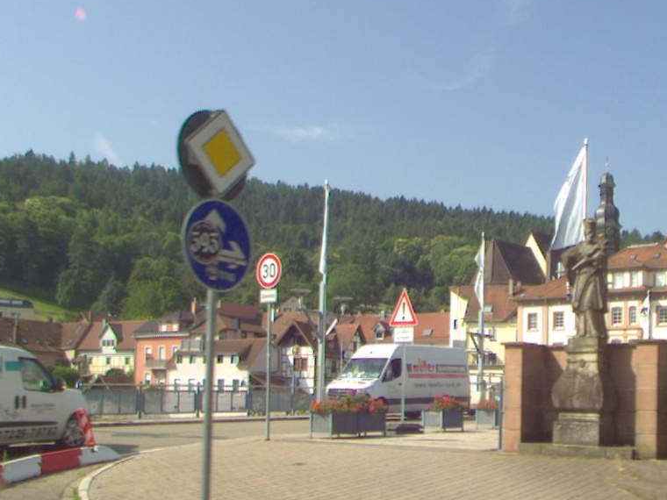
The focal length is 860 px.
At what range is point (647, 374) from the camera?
11.5 metres

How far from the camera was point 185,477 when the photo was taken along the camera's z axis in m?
11.1

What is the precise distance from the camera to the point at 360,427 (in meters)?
16.6

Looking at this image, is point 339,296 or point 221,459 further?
point 339,296

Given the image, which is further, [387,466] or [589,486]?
[387,466]

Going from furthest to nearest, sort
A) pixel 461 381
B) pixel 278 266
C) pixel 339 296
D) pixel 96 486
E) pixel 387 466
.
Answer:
pixel 339 296, pixel 461 381, pixel 278 266, pixel 387 466, pixel 96 486

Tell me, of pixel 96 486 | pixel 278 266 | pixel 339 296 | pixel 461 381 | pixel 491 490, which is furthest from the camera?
pixel 339 296

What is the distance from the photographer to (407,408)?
29.4m

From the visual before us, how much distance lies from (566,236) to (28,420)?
18121 mm

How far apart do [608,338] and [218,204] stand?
8306 mm

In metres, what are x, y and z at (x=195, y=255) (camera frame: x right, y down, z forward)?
(-0.86, 0.05, 5.62)

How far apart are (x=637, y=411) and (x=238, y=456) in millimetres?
6017

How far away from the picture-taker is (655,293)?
248 feet

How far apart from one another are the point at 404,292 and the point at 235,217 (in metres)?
14.8

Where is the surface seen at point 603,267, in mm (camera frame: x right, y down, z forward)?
(4022, 240, 12539)

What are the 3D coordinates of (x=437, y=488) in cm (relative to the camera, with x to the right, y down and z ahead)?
(123, 269, 989)

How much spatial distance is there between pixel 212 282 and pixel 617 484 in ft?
20.9

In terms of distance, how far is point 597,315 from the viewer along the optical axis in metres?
12.4

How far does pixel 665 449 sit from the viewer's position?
37.6 ft

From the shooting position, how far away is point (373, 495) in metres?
9.53

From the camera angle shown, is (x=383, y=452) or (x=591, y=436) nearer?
(x=591, y=436)

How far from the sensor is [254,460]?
40.9 feet

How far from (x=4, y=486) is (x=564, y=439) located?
24.8 feet
